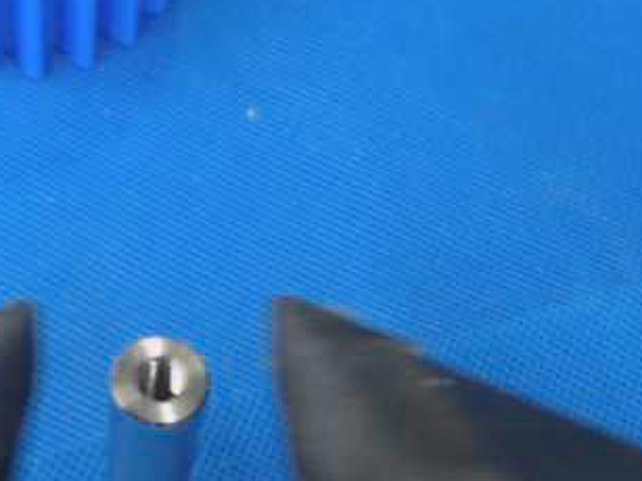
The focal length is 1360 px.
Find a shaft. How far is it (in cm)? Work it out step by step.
Location: (151, 463)
Endpoints: (107, 448), (194, 453)
Size in the image = sqrt((194 - 107)^2 + (453 - 448)^2) = 87 px
Real size ≈ 1.1 cm
Depth = focal length * real size / size in the image = 1360 * 1.1 / 87 = 17.2 cm
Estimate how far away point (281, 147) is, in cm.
24.2
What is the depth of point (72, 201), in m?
0.23
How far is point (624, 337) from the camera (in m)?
0.23
